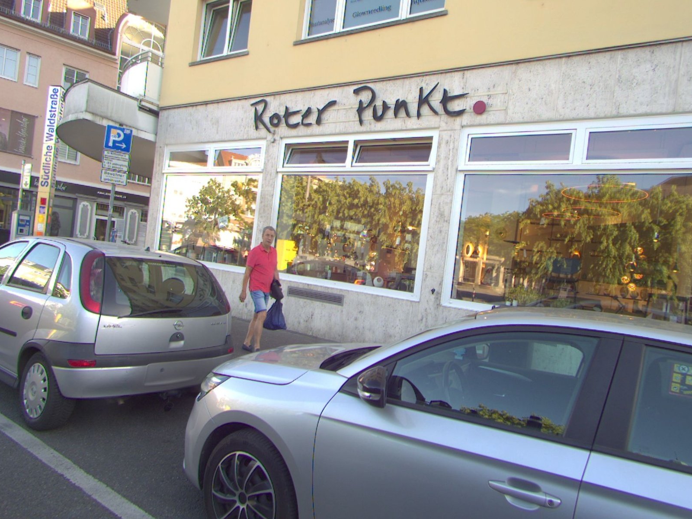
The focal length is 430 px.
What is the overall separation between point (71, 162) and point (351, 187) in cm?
1817

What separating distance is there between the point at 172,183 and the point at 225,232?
2.00 m

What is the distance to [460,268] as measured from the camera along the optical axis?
6688mm

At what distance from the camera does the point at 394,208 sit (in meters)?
12.3

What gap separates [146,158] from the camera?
41.7 ft

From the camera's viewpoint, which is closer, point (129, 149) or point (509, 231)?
point (129, 149)

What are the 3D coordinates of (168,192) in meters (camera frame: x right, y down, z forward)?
(-4.23, -1.53, 10.48)

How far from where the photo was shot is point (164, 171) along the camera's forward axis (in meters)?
10.3

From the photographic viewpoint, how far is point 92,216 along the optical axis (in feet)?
82.6

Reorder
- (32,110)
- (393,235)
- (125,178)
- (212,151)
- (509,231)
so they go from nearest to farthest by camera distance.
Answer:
(125,178)
(212,151)
(509,231)
(393,235)
(32,110)

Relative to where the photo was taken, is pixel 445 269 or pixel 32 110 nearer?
pixel 445 269

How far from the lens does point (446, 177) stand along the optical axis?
21.1ft

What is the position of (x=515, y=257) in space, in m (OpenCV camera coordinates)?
(4.53, -0.04, 11.19)

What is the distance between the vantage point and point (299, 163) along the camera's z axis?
346 inches

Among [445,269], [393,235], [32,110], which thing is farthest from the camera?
[32,110]

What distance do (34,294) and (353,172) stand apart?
16.2ft

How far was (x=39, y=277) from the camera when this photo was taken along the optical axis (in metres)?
3.82

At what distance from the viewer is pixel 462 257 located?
6.71 metres

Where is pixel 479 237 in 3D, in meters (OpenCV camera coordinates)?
(5.96, -0.92, 18.76)

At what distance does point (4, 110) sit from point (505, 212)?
82.5ft

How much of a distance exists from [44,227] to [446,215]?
51.7ft

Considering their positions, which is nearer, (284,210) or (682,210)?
(284,210)

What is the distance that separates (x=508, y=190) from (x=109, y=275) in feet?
33.2
